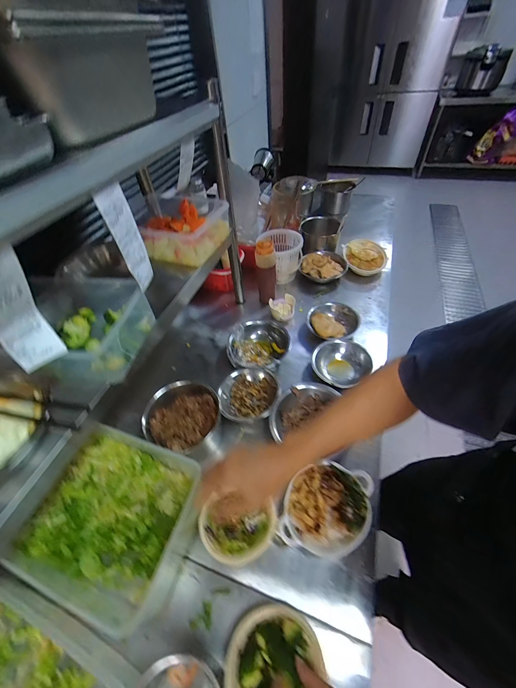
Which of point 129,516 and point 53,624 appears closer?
point 53,624

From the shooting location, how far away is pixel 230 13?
1.12 m

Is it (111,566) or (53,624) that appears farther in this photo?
(111,566)

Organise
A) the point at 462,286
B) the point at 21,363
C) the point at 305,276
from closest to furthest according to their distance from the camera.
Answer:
the point at 21,363 < the point at 305,276 < the point at 462,286

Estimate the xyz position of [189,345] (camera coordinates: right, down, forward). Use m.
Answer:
(-0.230, 0.005, 0.904)

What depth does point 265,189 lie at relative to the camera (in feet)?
4.88

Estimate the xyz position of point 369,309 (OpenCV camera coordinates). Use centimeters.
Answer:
(39.0, -12.1, 93.1)

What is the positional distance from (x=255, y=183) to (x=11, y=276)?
83.4cm

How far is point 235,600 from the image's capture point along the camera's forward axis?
19.04 inches

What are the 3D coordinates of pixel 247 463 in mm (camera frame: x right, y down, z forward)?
(-14, 156, 349)

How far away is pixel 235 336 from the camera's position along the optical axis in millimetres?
846

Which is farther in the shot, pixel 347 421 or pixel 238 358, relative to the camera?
pixel 238 358

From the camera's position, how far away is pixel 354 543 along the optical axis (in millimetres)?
488

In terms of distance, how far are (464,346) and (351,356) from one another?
18.88 inches

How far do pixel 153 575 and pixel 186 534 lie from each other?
0.08m

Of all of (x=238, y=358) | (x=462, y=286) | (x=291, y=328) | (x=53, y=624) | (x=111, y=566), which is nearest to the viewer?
(x=53, y=624)

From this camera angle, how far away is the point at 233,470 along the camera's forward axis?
341mm

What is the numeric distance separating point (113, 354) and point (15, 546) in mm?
403

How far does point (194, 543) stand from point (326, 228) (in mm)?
1168

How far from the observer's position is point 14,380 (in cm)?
40.7

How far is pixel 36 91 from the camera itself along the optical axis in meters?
0.31

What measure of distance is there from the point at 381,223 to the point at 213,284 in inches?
38.30

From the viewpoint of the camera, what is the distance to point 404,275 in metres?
2.15
